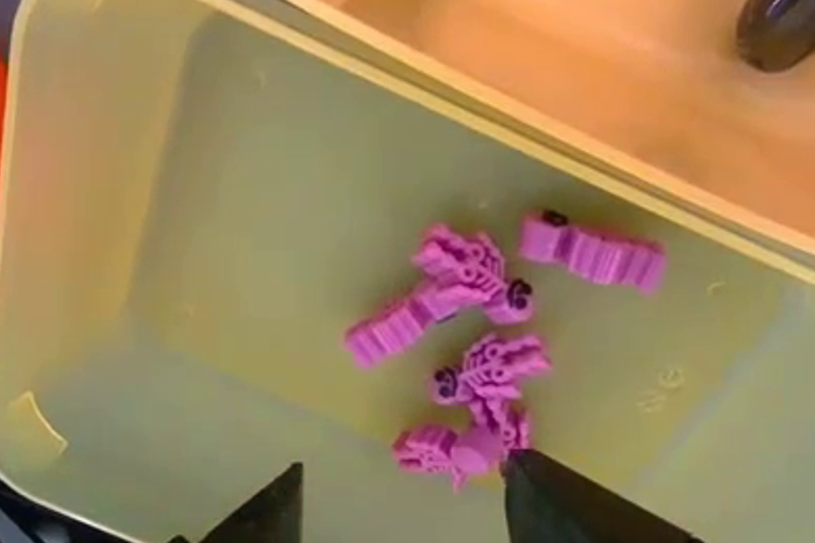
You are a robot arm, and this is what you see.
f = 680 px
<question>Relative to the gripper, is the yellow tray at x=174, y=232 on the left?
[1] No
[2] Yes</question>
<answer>2</answer>
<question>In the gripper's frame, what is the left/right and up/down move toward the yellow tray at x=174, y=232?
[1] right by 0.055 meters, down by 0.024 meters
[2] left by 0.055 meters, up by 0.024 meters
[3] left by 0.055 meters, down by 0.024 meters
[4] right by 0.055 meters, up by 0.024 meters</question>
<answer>2</answer>
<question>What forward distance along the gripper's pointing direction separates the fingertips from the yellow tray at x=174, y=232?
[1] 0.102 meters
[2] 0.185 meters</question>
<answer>1</answer>
